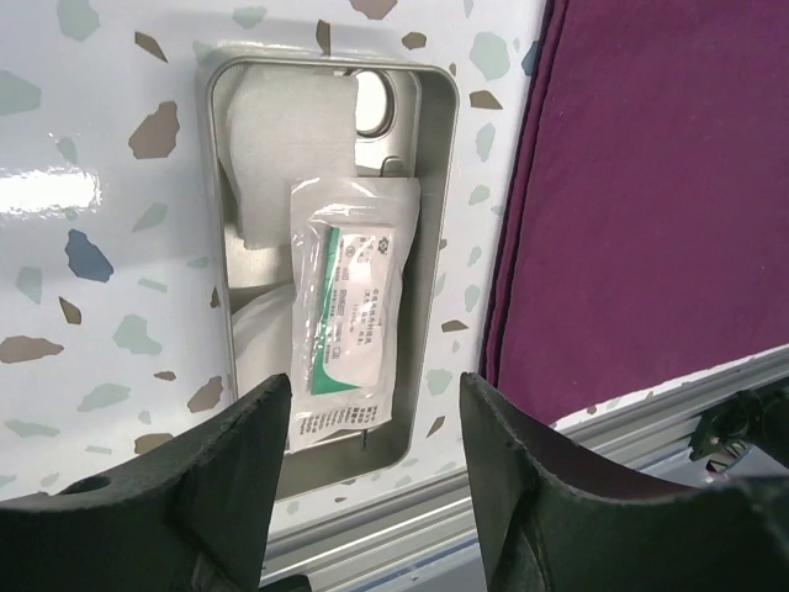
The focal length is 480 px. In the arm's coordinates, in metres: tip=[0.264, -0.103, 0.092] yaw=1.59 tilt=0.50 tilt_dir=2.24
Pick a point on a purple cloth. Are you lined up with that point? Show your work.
Purple cloth: pixel (645, 253)
Going straight down, the gripper lands at: (317, 282)
Error right in the picture: about 0.216 m
Error up in the picture: about -0.035 m (as if seen from straight overhead; perspective puts the point's pixel above the landing spot)
Picture right, in the arm's axes = (cos(yaw), sin(yaw)) = (cos(1.59), sin(1.59)) = (-0.019, 1.000)
Picture up, in the arm's axes = (-sin(yaw), cos(yaw)) = (-1.000, -0.019)
Move = error right * picture right + error up * picture up = 0.216 * (-0.019, 1.000) + (-0.035) * (-1.000, -0.019) = (0.031, 0.217) m
Target = tip + move = (0.264, -0.103) + (0.031, 0.217) = (0.295, 0.114) m
Distance to move = sqrt(0.031^2 + 0.217^2) = 0.219 m
Lined up (within 0.02 m)? 0.219 >= 0.02, so no
